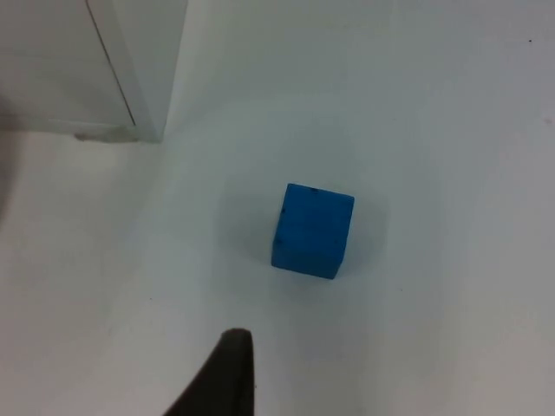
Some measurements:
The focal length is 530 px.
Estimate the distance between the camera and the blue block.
approx. 36.9 cm
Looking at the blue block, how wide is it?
approx. 5.0 cm
